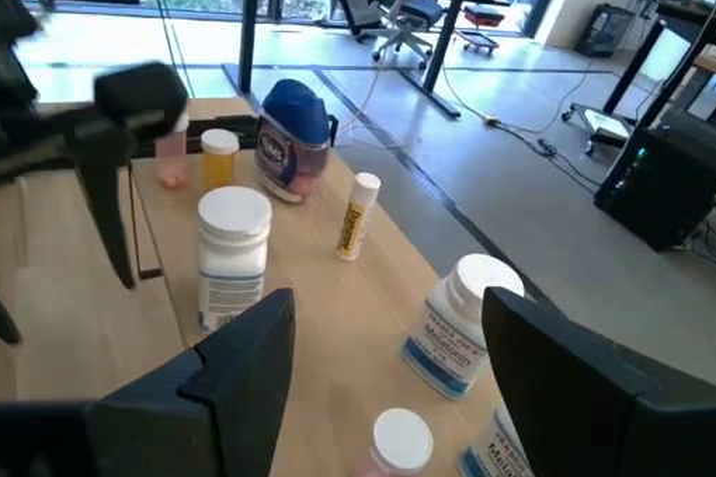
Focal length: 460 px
The length of the blue-lidded jar is what in centimeters? Answer in a sentence.
Measured along its longest side, the blue-lidded jar is about 9.5 centimetres.
Find the distance between the blue-lidded jar and the camera. (in centimeters) Answer in a sentence.
The range from the camera to the blue-lidded jar is 35.3 centimetres.
